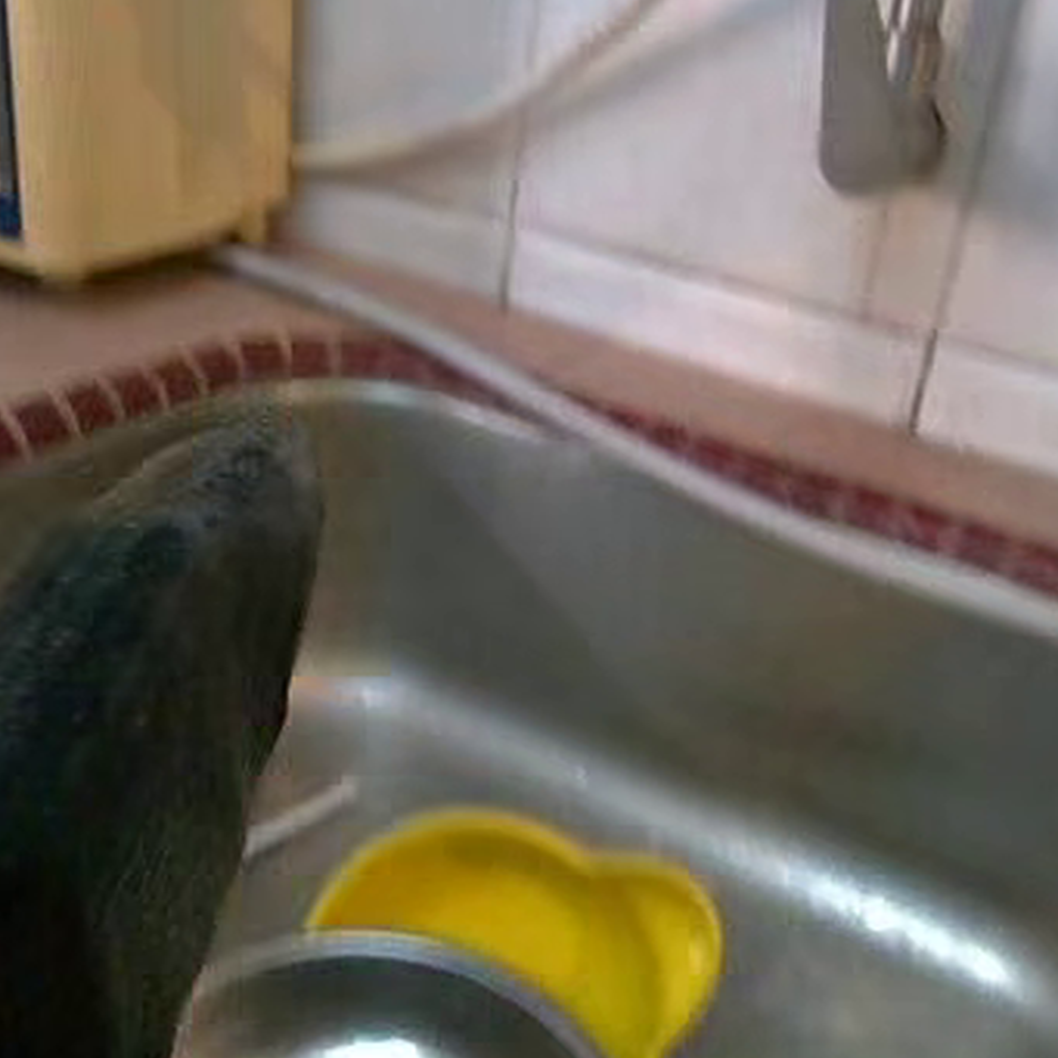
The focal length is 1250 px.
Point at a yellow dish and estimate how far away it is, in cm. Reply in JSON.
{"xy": [612, 932], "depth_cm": 36.1}
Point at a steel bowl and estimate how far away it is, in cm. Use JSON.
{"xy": [336, 1050], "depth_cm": 33.6}
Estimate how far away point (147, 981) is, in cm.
6.7
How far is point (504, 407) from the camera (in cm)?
46.6
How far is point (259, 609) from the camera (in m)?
0.084
